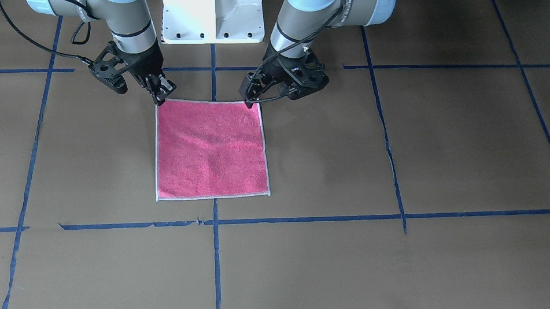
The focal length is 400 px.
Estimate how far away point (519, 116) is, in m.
0.975
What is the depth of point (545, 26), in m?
1.113
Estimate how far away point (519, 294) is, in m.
0.804
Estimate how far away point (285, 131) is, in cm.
93.1
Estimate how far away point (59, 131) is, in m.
0.909
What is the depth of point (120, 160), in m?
0.884
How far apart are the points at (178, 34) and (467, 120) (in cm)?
74.3
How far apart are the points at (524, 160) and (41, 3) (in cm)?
104.9
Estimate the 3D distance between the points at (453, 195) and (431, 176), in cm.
6.1
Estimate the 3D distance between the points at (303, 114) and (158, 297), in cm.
52.5
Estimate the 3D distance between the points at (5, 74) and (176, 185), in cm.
51.8
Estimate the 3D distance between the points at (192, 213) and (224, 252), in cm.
10.6
